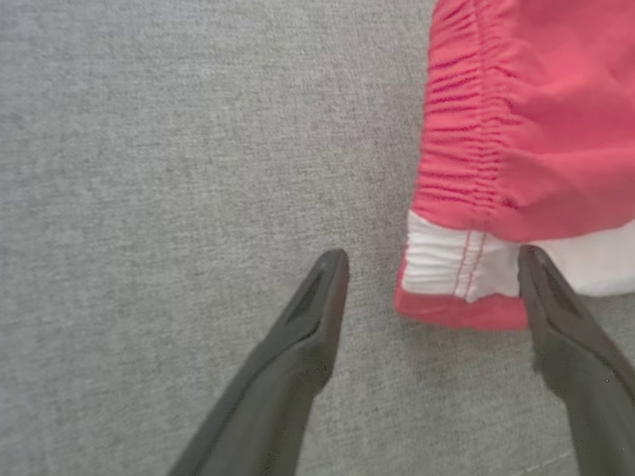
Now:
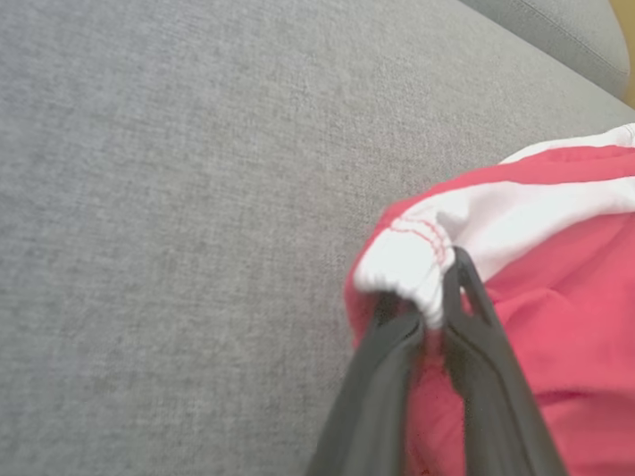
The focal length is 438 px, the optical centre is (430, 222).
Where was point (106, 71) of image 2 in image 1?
out of view
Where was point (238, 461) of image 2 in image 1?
out of view
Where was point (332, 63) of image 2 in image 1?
out of view
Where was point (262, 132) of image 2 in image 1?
out of view
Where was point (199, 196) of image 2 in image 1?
out of view
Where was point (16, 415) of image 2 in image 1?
out of view
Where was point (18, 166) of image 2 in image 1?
out of view
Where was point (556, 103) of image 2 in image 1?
out of view
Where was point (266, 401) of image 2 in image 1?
out of view
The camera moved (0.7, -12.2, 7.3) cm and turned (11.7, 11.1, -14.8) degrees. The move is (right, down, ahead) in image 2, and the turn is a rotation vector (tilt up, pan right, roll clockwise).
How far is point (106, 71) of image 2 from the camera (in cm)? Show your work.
Match in image 1: out of view, so can't triangulate
Estimated depth ~ 12.5 cm
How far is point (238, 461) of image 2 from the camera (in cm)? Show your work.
Match in image 1: out of view, so can't triangulate
Estimated depth ~ 10.2 cm
